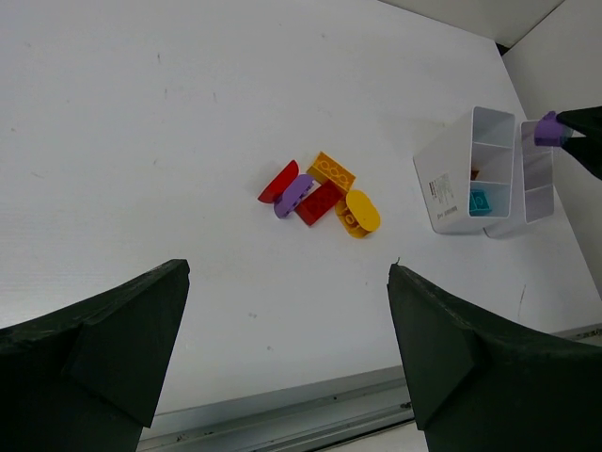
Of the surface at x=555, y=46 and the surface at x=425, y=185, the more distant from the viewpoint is the surface at x=555, y=46.
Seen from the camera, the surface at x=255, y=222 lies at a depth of 46.0 cm.
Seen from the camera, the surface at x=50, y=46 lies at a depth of 42.9 cm.
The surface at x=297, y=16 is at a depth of 63.3 cm.
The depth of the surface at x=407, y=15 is 78.6 cm.
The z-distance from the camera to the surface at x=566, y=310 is 65.9 cm.
